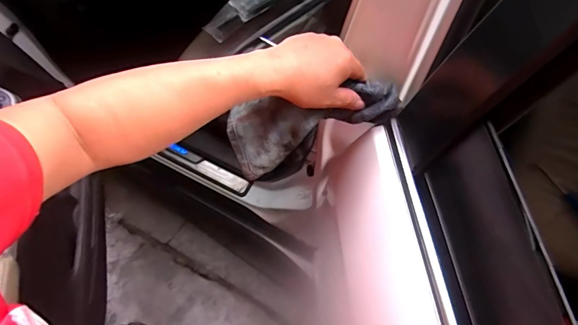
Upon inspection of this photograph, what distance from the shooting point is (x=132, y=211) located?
1641 mm

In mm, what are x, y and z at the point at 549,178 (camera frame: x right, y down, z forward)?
(608, 38, 845)

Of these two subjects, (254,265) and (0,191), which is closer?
(0,191)

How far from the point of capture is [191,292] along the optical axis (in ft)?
4.973

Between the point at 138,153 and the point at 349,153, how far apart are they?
0.281m

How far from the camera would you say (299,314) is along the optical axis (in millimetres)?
1443

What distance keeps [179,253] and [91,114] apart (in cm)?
130.8

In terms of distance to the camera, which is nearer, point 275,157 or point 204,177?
point 275,157

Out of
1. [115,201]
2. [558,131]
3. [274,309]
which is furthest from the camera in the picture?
[115,201]

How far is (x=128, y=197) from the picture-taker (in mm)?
1637

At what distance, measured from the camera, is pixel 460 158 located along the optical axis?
1.161ft

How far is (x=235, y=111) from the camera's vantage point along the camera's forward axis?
1.636 feet

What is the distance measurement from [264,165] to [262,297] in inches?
44.09

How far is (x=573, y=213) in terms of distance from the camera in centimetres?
82.9

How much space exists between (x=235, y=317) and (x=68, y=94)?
126.6 cm

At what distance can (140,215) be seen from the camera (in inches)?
64.19

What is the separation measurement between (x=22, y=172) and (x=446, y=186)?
1.243 ft

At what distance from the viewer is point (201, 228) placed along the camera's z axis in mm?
1591

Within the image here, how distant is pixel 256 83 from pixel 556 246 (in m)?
0.792

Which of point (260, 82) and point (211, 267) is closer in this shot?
point (260, 82)

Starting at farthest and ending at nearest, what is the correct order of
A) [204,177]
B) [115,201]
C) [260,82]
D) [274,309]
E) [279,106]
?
1. [115,201]
2. [274,309]
3. [204,177]
4. [279,106]
5. [260,82]

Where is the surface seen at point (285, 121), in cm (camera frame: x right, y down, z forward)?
(-0.3, -5.0, 46.1)

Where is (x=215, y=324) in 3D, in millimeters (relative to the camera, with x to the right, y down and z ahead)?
(-268, 596, 1456)
